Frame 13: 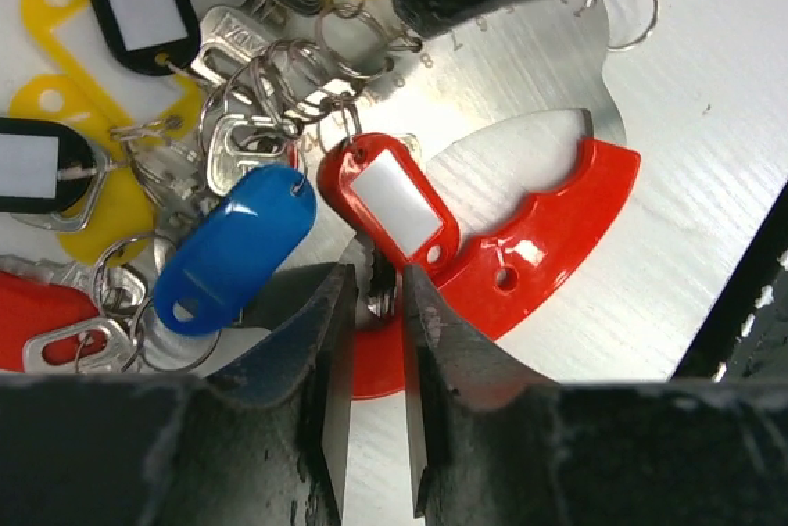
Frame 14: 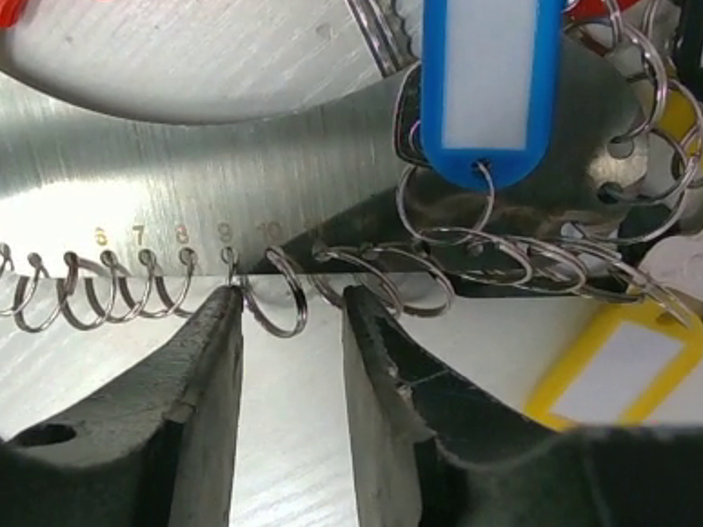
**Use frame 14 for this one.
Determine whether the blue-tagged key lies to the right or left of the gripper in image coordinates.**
right

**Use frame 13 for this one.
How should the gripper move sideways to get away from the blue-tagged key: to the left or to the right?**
right

